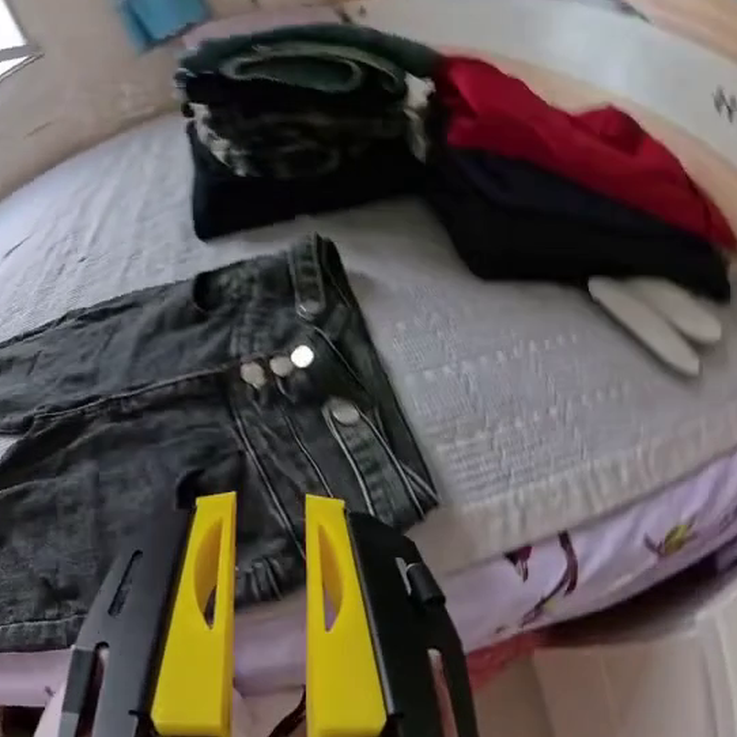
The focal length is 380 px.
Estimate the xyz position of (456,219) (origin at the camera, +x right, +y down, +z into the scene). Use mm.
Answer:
(108, -181, 459)

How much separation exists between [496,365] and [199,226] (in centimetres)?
45.5

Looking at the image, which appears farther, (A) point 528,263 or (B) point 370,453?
(A) point 528,263

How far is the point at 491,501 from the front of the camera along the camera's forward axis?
0.280 metres

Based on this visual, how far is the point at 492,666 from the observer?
531 mm

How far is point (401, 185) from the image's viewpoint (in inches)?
22.56

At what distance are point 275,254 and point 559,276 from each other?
0.324 metres

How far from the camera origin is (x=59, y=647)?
0.179m

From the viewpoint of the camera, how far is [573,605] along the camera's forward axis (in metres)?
0.257

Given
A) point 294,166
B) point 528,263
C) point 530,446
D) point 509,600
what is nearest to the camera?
point 509,600

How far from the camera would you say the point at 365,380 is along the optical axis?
34.7 centimetres

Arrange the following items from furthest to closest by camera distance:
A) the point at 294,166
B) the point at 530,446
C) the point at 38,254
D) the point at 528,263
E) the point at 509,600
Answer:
the point at 38,254, the point at 294,166, the point at 528,263, the point at 530,446, the point at 509,600

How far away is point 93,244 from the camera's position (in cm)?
64.8

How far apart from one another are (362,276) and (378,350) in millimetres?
122

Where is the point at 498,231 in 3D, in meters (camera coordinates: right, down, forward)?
(0.142, -0.152, 0.411)

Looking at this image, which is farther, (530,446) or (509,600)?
(530,446)

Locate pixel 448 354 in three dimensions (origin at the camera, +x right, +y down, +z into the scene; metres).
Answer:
(0.075, -0.016, 0.372)

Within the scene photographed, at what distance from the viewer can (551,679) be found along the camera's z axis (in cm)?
51.4

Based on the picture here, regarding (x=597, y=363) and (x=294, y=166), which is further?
(x=294, y=166)

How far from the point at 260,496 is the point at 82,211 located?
1.007 meters

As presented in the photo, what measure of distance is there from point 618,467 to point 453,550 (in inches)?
6.66

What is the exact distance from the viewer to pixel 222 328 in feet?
1.270

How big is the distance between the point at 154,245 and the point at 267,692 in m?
0.660
